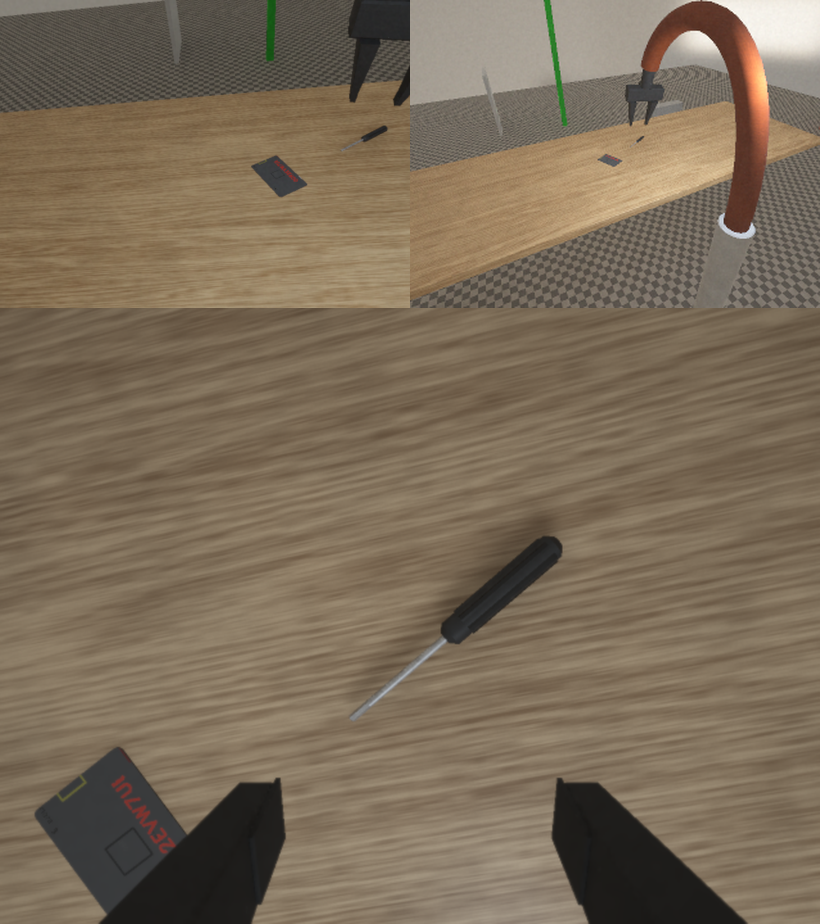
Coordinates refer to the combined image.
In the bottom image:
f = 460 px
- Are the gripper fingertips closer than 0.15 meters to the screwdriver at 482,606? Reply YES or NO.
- YES
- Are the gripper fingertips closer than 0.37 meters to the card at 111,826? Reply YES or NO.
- YES
